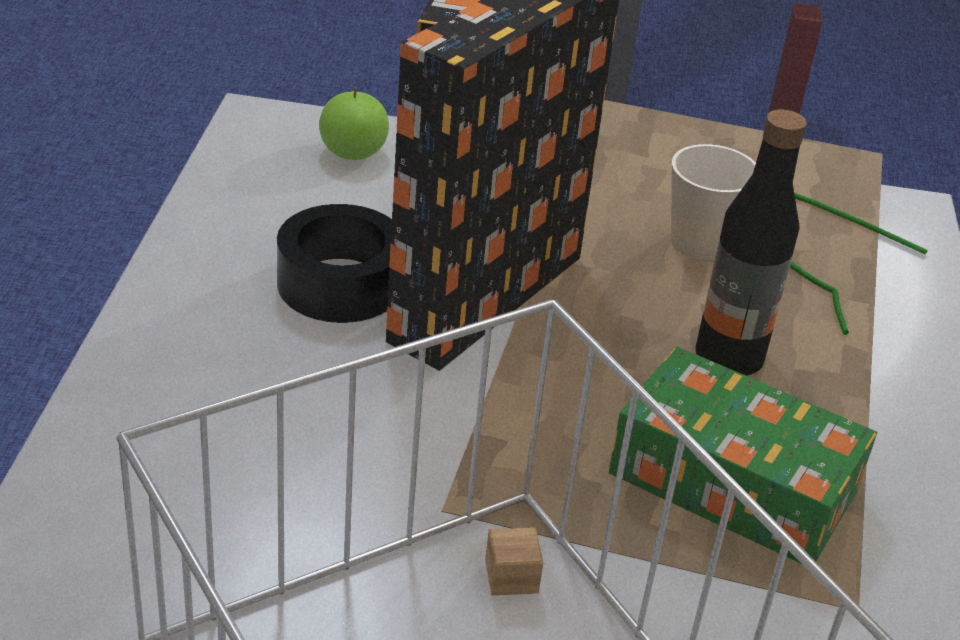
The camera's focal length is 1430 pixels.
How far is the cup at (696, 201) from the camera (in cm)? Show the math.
Physical size ≈ 10.4 cm
Edge pixels: (676, 248), (721, 146)
Size in pixels = sqrt((721 - 676)^2 + (248 - 146)^2) = 111 px
Depth = focal length * physical size / size in pixels = 1430 * 10.4 / 111 = 134.0 cm
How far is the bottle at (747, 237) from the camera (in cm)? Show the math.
Physical size ≈ 5.8 cm
Edge pixels: (721, 231), (793, 249)
Size in pixels = sqrt((793 - 721)^2 + (249 - 231)^2) = 74 px
Depth = focal length * physical size / size in pixels = 1430 * 5.8 / 74 = 112.1 cm
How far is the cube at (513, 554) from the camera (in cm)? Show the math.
Physical size ≈ 4.5 cm
Edge pixels: (512, 528), (515, 594)
Size in pixels = sqrt((515 - 512)^2 + (594 - 528)^2) = 66 px
Depth = focal length * physical size / size in pixels = 1430 * 4.5 / 66 = 97.5 cm
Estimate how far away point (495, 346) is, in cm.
121.4
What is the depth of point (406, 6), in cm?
362.0
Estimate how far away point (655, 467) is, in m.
1.071
